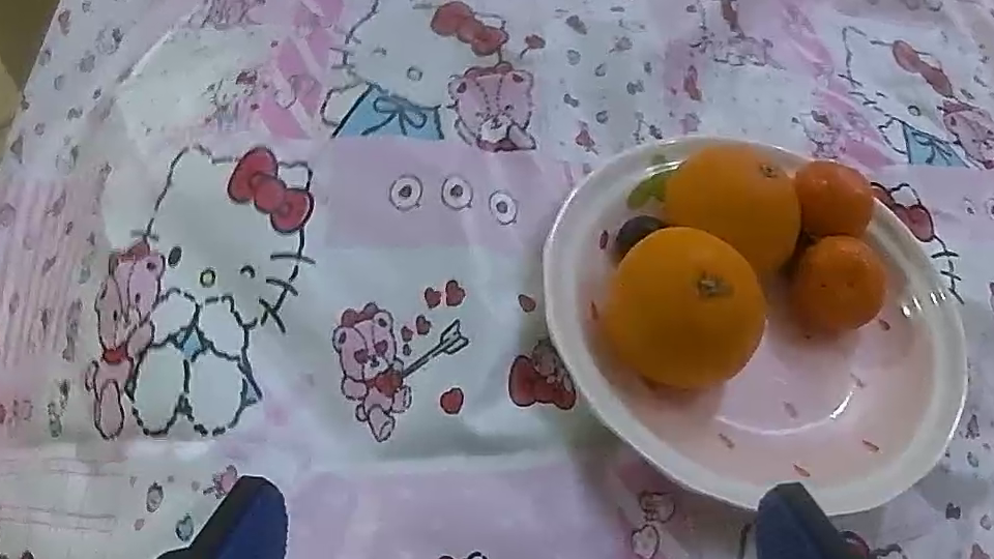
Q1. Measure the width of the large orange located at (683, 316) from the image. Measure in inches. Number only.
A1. 2.4

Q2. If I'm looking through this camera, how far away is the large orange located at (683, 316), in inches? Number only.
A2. 8.6

